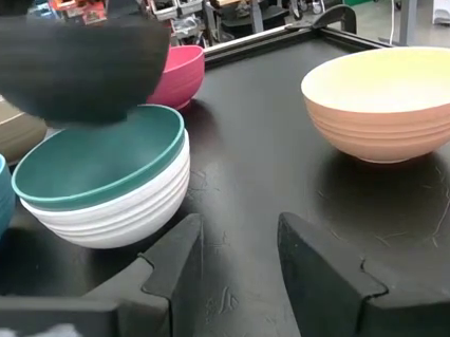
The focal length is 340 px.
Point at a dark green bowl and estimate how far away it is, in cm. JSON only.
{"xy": [101, 160], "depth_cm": 36.1}
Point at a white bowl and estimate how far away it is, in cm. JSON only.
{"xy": [126, 214], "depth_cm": 25.1}
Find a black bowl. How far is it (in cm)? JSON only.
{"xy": [70, 61], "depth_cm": 21.1}
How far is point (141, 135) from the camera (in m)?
0.355
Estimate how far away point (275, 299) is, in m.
0.232
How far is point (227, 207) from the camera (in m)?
0.326
